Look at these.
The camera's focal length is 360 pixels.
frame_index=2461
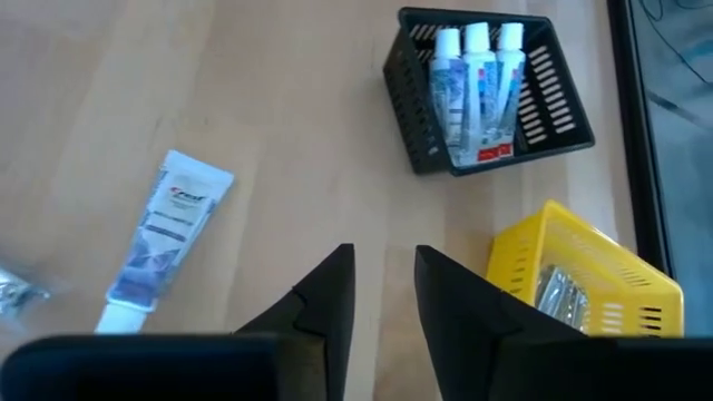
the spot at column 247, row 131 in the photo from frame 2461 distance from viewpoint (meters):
0.220
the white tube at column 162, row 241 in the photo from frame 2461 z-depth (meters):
0.173
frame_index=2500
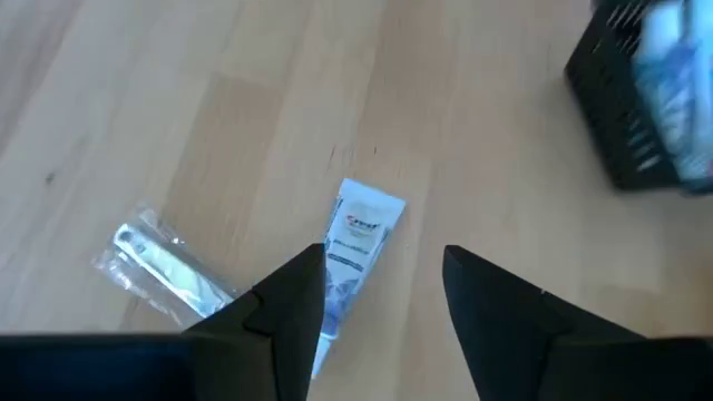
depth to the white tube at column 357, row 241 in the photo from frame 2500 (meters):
0.186
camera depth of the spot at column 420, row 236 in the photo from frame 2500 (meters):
0.201
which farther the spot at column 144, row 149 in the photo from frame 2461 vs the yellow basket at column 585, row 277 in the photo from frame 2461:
yellow basket at column 585, row 277 in the photo from frame 2461
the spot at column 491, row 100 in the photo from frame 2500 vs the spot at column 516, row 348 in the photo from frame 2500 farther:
spot at column 491, row 100 in the photo from frame 2500
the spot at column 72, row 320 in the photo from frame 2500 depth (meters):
0.178
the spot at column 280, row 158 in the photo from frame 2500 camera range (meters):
0.207
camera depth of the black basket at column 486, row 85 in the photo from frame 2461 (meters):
0.261
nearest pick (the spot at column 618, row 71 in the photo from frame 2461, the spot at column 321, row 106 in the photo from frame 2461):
spot at column 321, row 106 in the photo from frame 2461
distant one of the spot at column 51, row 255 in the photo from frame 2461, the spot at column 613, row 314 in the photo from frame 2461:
spot at column 613, row 314 in the photo from frame 2461
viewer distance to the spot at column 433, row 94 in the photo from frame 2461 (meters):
0.256
